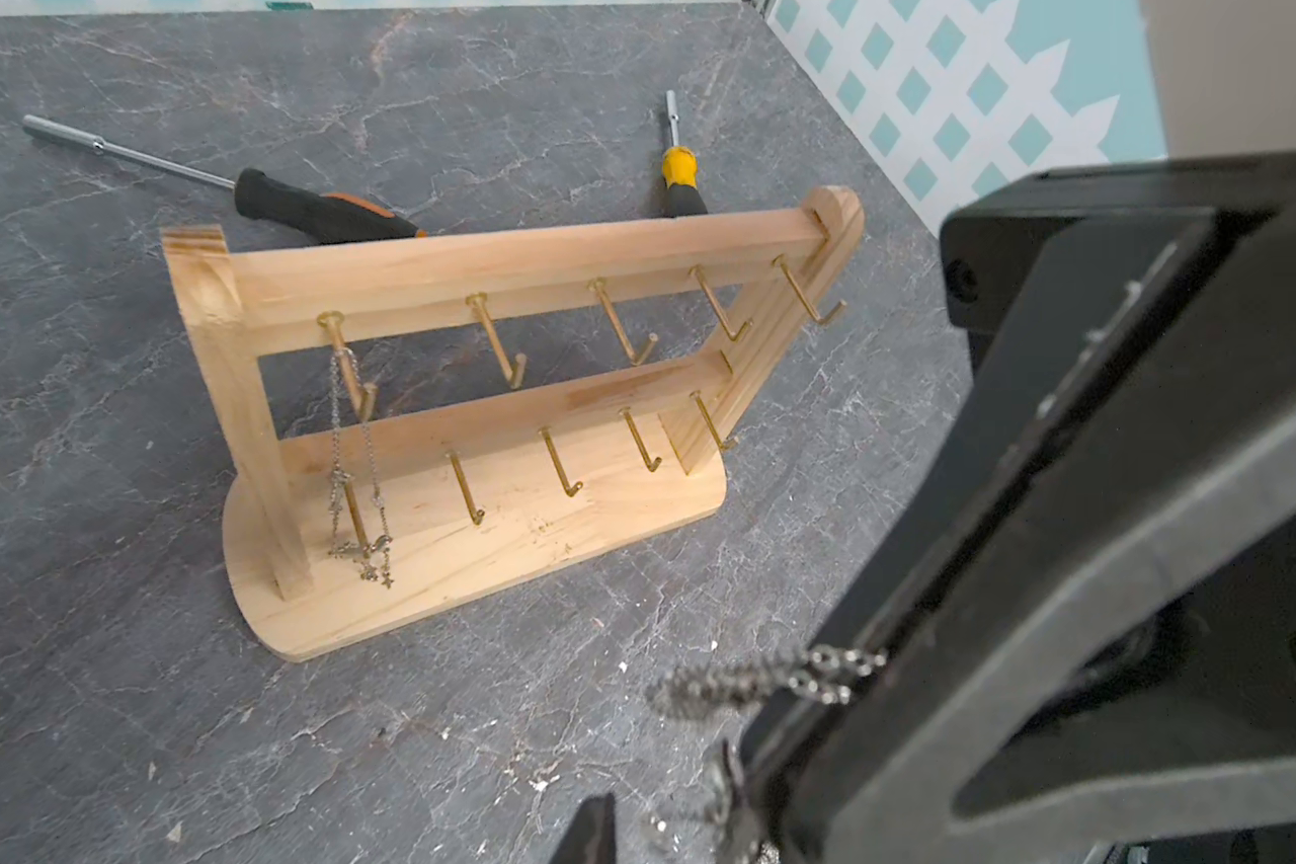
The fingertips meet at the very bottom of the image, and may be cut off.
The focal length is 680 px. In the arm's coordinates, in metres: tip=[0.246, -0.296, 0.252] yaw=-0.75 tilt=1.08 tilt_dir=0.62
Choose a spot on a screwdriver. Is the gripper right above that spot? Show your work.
Screwdriver: pixel (333, 217)
Going straight down, the gripper lands at: (696, 843)
Error right in the image ≈ -0.136 m
Error up in the image ≈ 0.293 m
Image right, in the arm's axes = (cos(yaw), sin(yaw)) = (cos(-0.75), sin(-0.75)) = (0.732, -0.682)
Image up, in the arm's axes = (-sin(yaw), cos(yaw)) = (0.682, 0.732)
Move = error right × image right + error up × image up = -0.136 × (0.732, -0.682) + 0.293 × (0.682, 0.732) = (0.100, 0.307) m
New position = tip + move = (0.246, -0.296) + (0.100, 0.307) = (0.346, 0.011) m
Distance to move = √(0.100² + 0.307²) = 0.323 m
Lined up (within 0.02 m)? 0.323 ≥ 0.02, so no
